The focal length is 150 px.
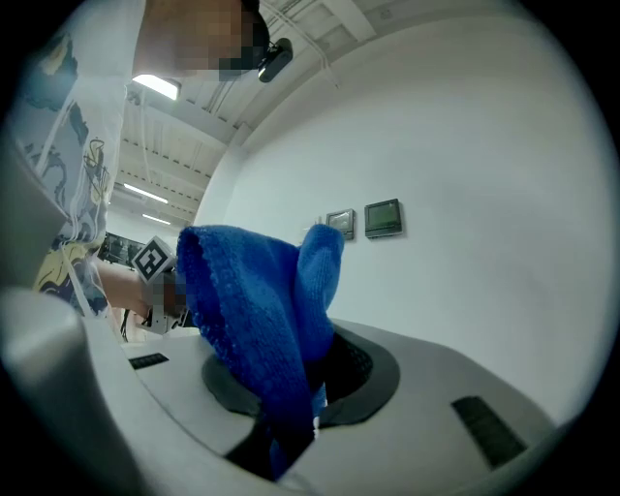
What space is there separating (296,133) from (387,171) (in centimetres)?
64.0

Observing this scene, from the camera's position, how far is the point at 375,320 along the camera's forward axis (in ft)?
0.92

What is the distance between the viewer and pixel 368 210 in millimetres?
352

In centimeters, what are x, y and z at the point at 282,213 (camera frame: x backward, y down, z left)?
(-61.1, -13.5, 12.0)

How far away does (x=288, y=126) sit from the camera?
813 millimetres

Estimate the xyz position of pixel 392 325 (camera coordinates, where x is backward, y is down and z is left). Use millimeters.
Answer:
(-252, 164, -167)

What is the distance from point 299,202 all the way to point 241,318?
0.54 m

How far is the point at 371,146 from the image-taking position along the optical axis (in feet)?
1.28

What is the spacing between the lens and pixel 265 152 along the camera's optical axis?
0.93 meters

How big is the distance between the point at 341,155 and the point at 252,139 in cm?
123.3

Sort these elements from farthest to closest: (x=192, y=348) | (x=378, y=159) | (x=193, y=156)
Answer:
1. (x=193, y=156)
2. (x=378, y=159)
3. (x=192, y=348)

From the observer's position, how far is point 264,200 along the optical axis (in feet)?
2.45

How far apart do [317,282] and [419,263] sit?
0.27 metres

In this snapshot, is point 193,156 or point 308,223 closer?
point 308,223

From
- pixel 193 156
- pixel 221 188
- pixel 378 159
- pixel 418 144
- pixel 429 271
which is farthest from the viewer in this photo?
pixel 193 156

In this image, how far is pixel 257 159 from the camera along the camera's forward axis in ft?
3.32

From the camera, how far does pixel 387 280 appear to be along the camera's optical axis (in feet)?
0.94

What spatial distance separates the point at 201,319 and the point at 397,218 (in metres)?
0.36

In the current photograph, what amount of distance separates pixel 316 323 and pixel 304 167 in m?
0.63

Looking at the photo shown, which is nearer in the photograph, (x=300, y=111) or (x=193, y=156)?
(x=300, y=111)

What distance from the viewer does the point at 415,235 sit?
0.27m

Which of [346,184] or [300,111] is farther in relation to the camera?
[300,111]

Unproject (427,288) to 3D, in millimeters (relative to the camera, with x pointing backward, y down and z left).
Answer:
(-228, 82, -222)
